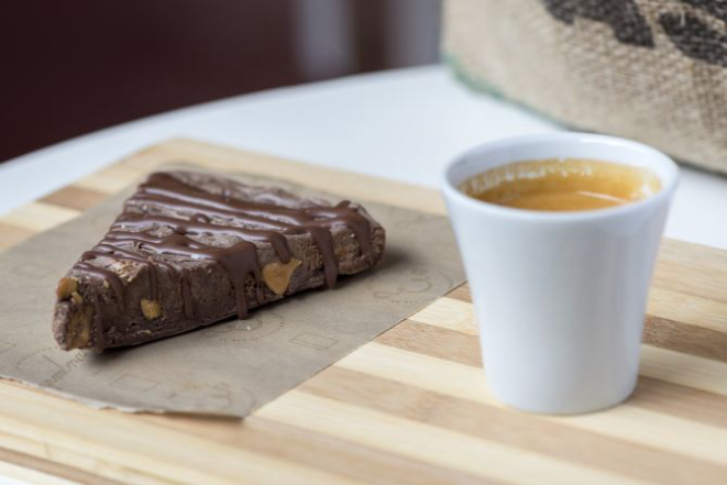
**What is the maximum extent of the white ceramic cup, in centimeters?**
7.2 cm

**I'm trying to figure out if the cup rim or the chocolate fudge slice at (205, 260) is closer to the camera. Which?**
the cup rim

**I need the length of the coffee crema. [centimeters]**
5.5 cm

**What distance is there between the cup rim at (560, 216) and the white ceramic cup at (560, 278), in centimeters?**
1.8 cm

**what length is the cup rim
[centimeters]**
6.1 cm

